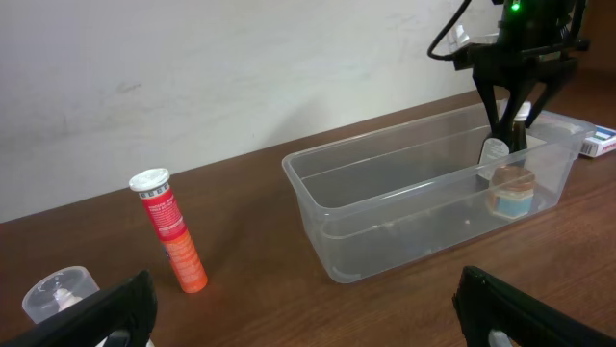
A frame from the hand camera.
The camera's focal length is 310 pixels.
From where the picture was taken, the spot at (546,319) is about 6.3 cm away.
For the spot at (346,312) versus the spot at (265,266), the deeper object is the spot at (265,266).
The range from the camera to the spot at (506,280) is 29.2 cm.
